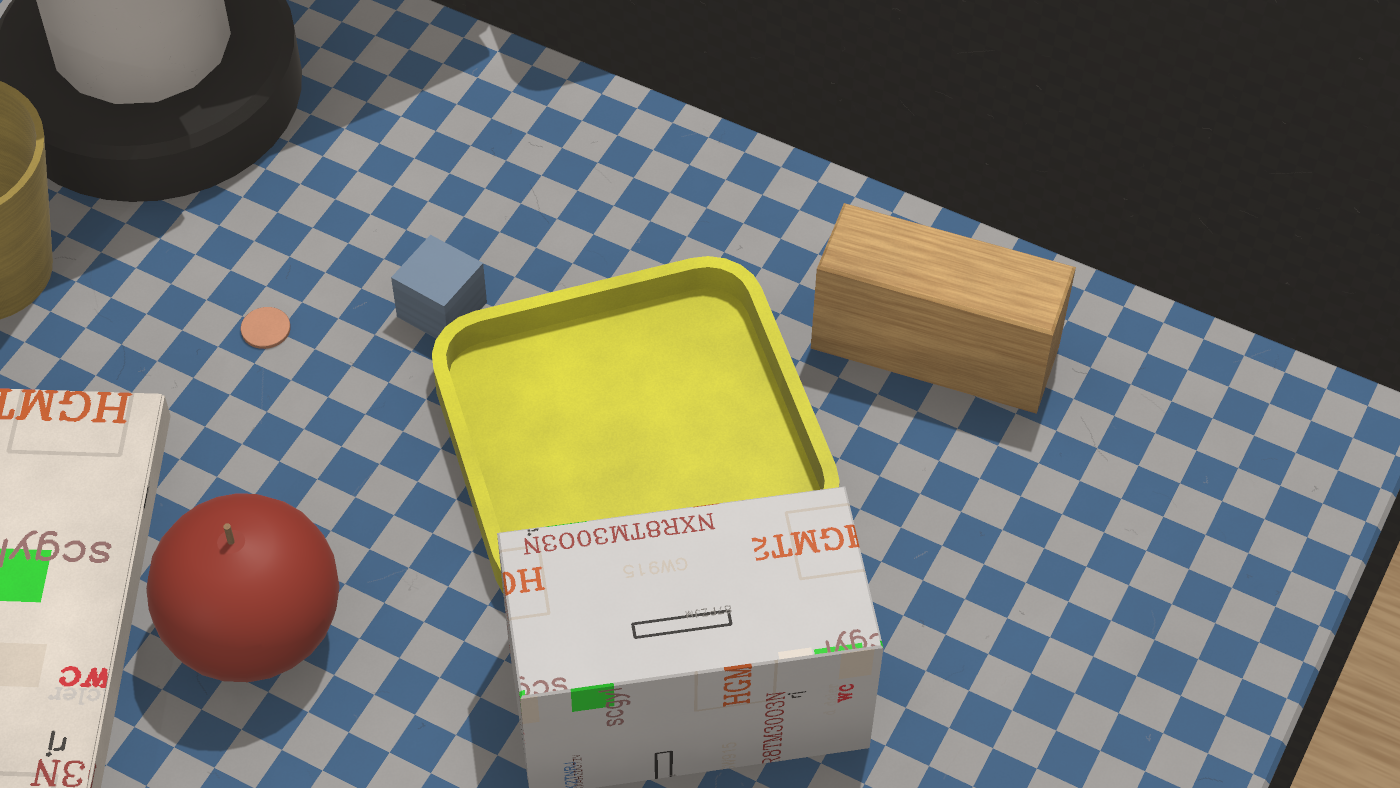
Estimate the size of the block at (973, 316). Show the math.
Actual size ≈ 9.7 cm
Edges: (816, 271), (1059, 341)
Apparent size = sqrt((1059 - 816)^2 + (341 - 271)^2) = 253 px
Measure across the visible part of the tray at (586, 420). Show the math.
Actual size ≈ 13.8 cm
Edges: (458, 461), (790, 357)
Apparent size = sqrt((790 - 458)^2 + (461 - 357)^2) = 348 px
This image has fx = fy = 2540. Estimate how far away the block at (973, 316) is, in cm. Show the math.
Distance = focal length * actual size / apparent size = 2540 * 9.7 / 253 = 97.4 cm
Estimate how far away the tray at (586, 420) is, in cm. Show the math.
Distance = focal length * actual size / apparent size = 2540 * 13.8 / 348 = 100.7 cm
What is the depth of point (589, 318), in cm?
103.2
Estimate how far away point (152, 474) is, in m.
0.98
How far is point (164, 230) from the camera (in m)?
1.06
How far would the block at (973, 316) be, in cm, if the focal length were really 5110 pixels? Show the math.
Distance = focal length * actual size / apparent size = 5110 * 9.7 / 253 = 195.9 cm
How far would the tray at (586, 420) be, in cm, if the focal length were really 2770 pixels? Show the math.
Distance = focal length * actual size / apparent size = 2770 * 13.8 / 348 = 109.8 cm
